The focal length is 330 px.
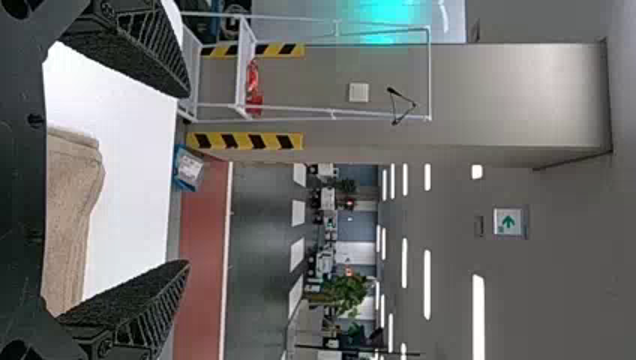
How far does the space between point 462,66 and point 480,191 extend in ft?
7.350

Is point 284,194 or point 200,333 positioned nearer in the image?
point 200,333

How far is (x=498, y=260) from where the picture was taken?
3369mm

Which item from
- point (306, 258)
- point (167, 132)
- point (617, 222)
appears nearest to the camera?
point (167, 132)

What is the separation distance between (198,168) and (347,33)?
1.283 meters

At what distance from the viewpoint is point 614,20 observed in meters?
1.939

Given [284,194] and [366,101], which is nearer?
[366,101]

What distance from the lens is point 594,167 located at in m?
2.071

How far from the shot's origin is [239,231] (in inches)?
140.22

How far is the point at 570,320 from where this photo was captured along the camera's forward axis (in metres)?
2.261

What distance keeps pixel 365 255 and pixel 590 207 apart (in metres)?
9.593

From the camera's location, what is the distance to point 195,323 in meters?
2.568

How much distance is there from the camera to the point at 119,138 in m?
0.415

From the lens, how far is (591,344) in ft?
6.793

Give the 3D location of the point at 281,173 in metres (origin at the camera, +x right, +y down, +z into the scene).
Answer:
(-0.631, -0.092, 5.568)

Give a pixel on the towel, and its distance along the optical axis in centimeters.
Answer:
(71,216), 32.8 centimeters

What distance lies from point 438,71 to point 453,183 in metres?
3.156

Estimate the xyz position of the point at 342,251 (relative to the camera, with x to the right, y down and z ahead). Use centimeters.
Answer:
(86.5, 255.9, 1145.4)
